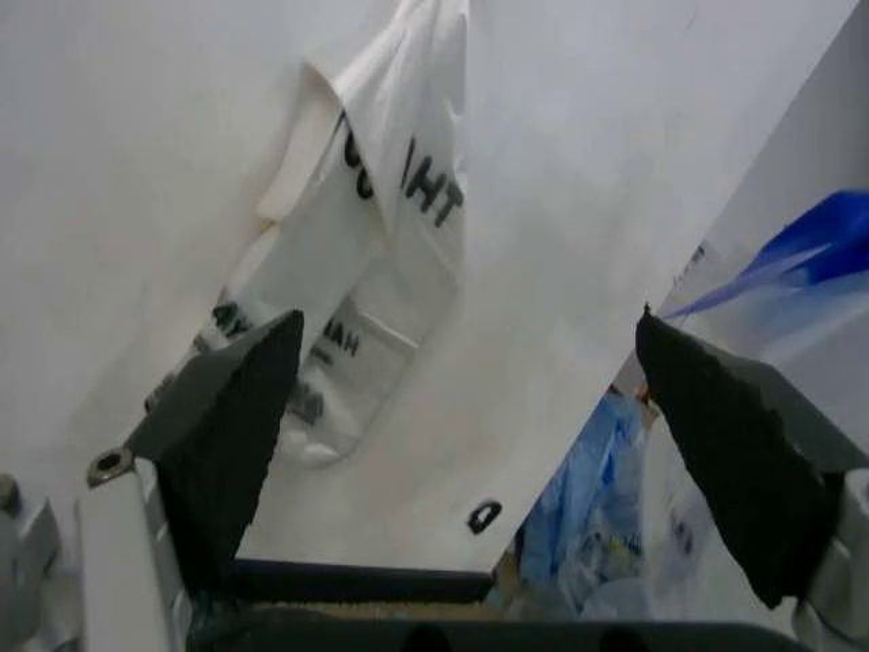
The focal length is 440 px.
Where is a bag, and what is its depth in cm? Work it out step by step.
Location: (357, 250)
Opposite edges: (270, 186), (462, 262)
Size in pixels = √((462 − 270)² + (262 − 186)²) = 206 px
True size ≈ 18.6 cm
Distance from the camera = focal length × true size ÷ size in pixels = 440 × 18.6 ÷ 206 = 39.7 cm
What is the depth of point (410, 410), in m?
0.526
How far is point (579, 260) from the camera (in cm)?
54.9
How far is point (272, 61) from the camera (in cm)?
31.8
